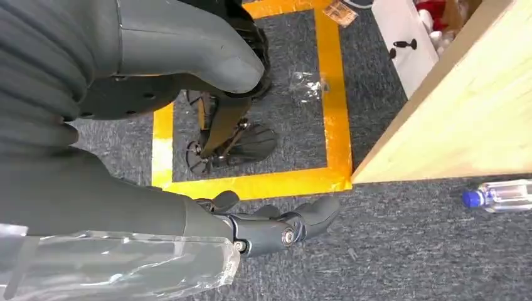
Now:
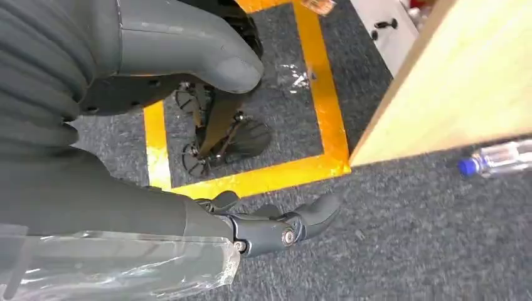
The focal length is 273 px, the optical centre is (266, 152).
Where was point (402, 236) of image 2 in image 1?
[395, 260]
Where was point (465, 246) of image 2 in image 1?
[459, 279]
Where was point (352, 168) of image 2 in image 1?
[353, 185]
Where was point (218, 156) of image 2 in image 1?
[220, 157]
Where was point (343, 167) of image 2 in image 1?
[345, 182]
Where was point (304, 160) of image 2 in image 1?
[306, 171]
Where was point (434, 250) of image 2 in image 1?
[426, 279]
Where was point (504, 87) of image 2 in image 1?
[515, 132]
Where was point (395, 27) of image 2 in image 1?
[414, 48]
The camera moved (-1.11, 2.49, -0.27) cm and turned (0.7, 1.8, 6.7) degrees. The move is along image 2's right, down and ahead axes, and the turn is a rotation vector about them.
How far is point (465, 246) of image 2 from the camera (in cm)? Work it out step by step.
In image 1: (459, 279)
Lens distortion: small
With the camera's turn undone = (459, 279) rotated by (-0.7, -1.8, -6.7) degrees = (461, 258)
Disparity in y = 258 - 246 = 12 px
Pixels from centre = 258 - 152 = 106 px
Depth = (focal length × move down - pixels from centre × move ahead) / disparity = (273 × 2.49 - 106 × (-0.27)) / 12 = (679.77 - (-28.62)) / 12 = 708.39 / 12 = 59.0 cm
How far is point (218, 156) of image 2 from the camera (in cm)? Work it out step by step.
In image 1: (220, 157)
Lens distortion: small
With the camera's turn undone = (220, 157) rotated by (-0.7, -1.8, -6.7) degrees = (212, 166)
Disparity in y = 166 - 156 = 10 px
Pixels from centre = 166 - 152 = 14 px
Depth = (focal length × move down - pixels from centre × move ahead) / disparity = (273 × 2.49 - 14 × (-0.27)) / 10 = (679.77 - (-3.78)) / 10 = 683.55 / 10 = 68.4 cm
